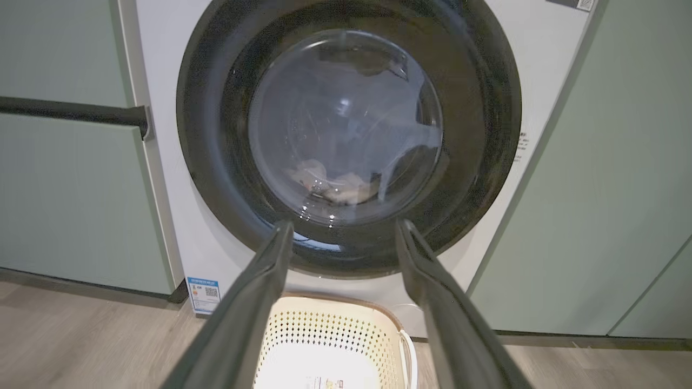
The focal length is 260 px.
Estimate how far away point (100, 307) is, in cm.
62.6
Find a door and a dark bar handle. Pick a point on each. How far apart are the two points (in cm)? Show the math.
Door: at (216, 162), depth: about 38.2 cm
Dark bar handle: at (71, 110), depth: about 38.9 cm
Gap in the image plane: about 25.6 cm
Depth gap = 38.9 - 38.2 = 0.7 cm
Distance = sqrt(gap in the image plane^2 + depth gap^2) = sqrt(25.6^2 + 0.7^2) = 25.6 cm
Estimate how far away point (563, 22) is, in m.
0.31
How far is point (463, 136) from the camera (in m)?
0.36
